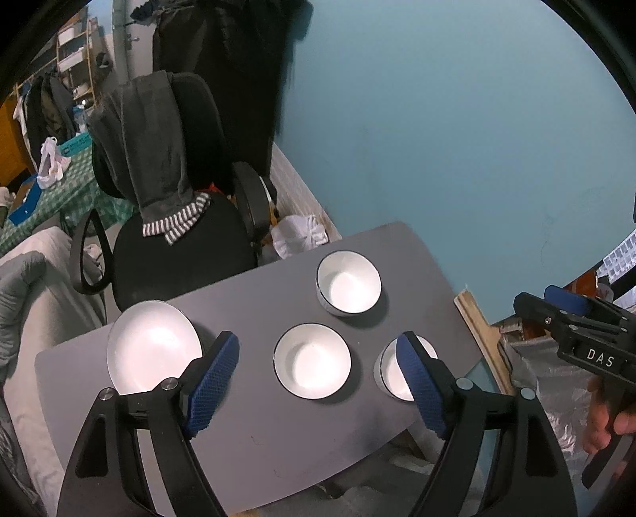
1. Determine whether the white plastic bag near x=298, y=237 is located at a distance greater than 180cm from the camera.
No
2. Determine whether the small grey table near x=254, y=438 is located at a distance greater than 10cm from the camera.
Yes
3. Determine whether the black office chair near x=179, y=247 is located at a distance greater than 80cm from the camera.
No
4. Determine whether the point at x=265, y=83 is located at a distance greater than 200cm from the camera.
No
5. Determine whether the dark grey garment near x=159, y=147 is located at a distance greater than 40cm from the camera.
Yes
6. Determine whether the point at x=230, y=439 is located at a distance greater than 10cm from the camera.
Yes
